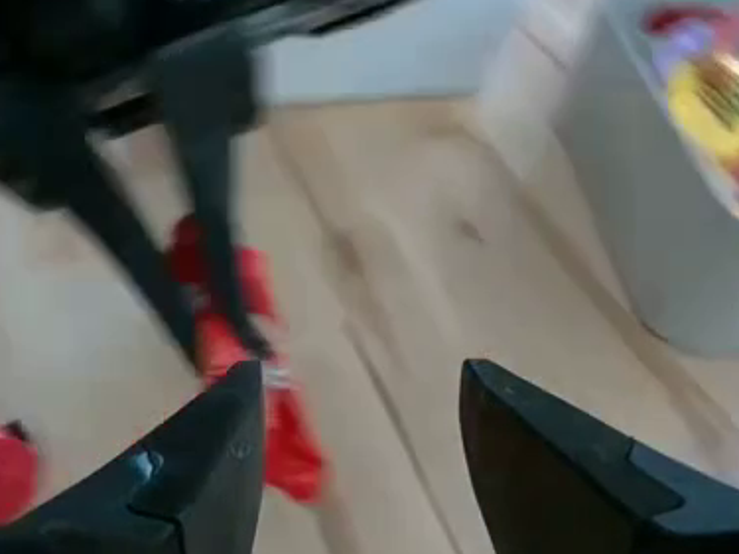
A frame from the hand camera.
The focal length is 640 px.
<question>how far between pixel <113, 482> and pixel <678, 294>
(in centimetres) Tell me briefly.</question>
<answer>27.4 cm</answer>
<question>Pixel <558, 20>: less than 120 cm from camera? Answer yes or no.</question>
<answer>yes</answer>
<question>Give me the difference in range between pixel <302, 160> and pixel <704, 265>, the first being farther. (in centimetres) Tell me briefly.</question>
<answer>8.7 cm, approximately.</answer>
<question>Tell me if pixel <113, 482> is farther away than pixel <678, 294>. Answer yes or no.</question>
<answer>no</answer>
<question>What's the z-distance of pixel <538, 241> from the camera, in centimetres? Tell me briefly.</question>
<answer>Looks like 34.1 cm.</answer>
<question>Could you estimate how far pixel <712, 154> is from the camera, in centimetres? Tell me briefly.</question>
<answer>Approximately 33.1 cm.</answer>
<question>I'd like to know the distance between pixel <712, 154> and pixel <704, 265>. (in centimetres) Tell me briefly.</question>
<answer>roughly 9.1 cm</answer>
